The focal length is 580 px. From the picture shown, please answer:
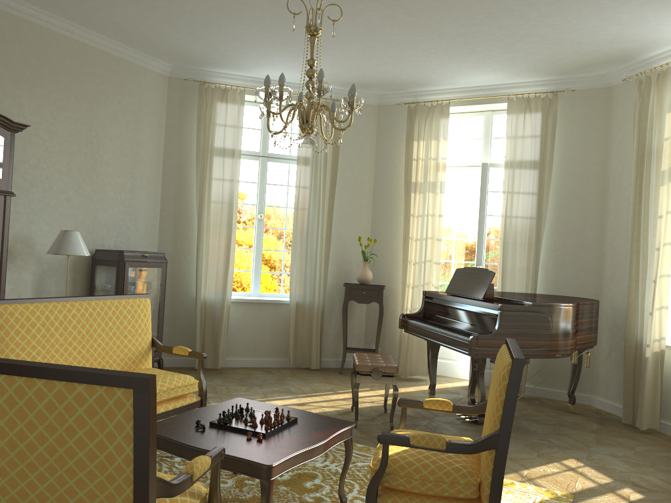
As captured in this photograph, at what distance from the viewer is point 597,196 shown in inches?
252

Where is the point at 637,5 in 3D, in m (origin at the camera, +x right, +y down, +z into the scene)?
(2.41, -1.96, 4.62)

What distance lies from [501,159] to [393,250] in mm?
1763

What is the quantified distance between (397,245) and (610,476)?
393cm

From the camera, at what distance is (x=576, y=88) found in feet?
21.4

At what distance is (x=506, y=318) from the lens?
465 cm

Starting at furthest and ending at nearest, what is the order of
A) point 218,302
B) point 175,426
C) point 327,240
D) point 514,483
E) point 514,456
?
point 327,240, point 218,302, point 514,456, point 514,483, point 175,426

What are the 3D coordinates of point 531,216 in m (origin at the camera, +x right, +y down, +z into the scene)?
(2.21, -0.40, 6.56)

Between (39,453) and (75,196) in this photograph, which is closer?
(39,453)

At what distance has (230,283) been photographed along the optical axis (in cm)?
705

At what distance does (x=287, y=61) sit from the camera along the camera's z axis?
6.51m

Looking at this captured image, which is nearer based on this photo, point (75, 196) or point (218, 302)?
point (75, 196)

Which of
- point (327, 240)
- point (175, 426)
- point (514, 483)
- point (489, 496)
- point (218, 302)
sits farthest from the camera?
point (327, 240)

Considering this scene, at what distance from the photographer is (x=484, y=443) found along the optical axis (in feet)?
8.13

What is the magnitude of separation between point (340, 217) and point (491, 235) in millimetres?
1931

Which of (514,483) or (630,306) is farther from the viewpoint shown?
(630,306)

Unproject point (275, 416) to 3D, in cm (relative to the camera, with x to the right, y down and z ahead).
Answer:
(-33, 91, 322)

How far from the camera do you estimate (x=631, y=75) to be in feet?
19.8

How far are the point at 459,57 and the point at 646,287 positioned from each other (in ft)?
9.59

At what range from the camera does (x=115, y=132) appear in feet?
20.9

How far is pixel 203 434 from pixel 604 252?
16.3 ft

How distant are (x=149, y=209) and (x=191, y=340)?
1659 millimetres

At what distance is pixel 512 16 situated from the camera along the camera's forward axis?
496 centimetres
